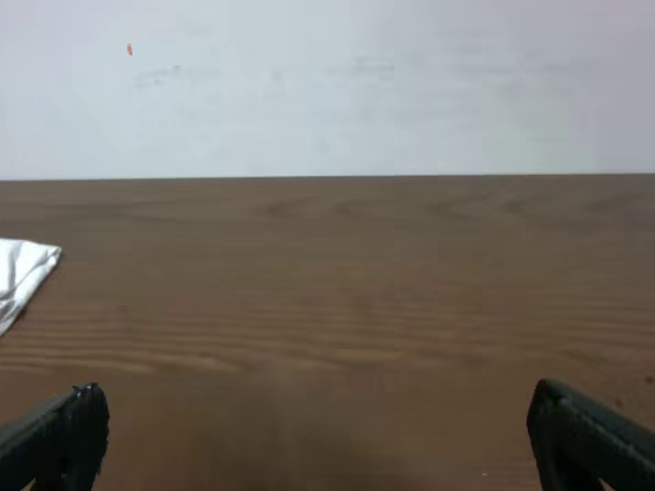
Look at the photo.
Depth of the spot at column 354, row 205 from the viewer?
approx. 54.3 centimetres
Please report the distance between the lens and the spot at column 22, row 291.
approx. 37.0 centimetres
The spot at column 243, row 231: more than 100 centimetres from the lens or not? Answer yes or no.
no
Looking at this photo, what's the depth of the spot at column 506, row 101?
approx. 59.6 centimetres
From where this photo was taken, how far away is the spot at column 112, row 42?
approx. 52.4 centimetres
Which is farther away in this picture, the spot at column 367, row 329 or the spot at column 217, row 78?
the spot at column 217, row 78
Distance of the spot at column 367, row 329 relative to the spot at column 243, row 231?
approx. 18.6 centimetres
